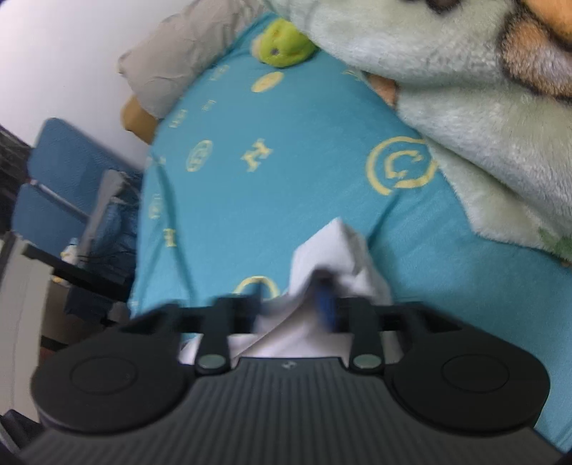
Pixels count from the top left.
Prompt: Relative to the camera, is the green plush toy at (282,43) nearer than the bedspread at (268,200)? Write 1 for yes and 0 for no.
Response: 0

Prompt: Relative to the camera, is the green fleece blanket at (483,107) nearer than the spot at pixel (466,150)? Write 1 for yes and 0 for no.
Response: 1

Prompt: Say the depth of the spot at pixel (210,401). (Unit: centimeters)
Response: 4.2cm

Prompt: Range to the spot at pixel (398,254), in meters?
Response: 0.188m

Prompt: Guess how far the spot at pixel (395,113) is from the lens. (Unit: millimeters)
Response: 265mm

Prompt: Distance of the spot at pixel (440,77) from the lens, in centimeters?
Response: 10.5cm

